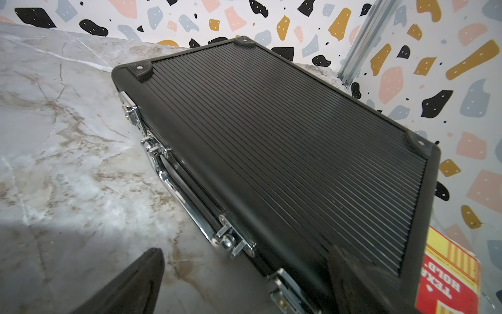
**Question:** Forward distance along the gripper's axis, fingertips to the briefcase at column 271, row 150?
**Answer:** Roughly 0.068 meters.

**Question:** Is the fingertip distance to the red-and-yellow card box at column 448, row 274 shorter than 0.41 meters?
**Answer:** Yes.

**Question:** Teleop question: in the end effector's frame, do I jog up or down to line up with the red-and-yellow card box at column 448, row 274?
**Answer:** Down.

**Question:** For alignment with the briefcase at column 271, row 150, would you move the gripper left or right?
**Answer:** Right.

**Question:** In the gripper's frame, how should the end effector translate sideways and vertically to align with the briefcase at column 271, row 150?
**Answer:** Right 0.019 meters; up 0.028 meters.

